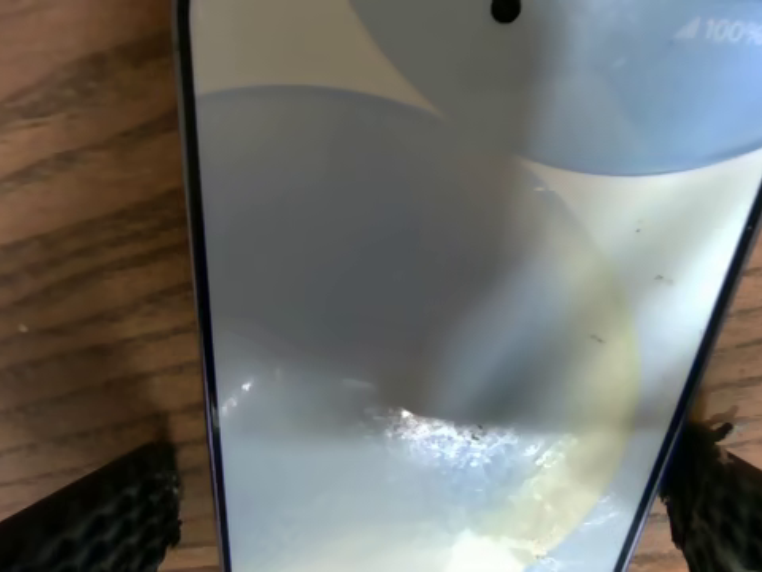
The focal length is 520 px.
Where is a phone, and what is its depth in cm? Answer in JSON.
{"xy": [486, 167], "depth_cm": 6.5}
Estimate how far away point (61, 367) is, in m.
0.087
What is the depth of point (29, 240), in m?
0.078
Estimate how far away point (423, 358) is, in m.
0.078
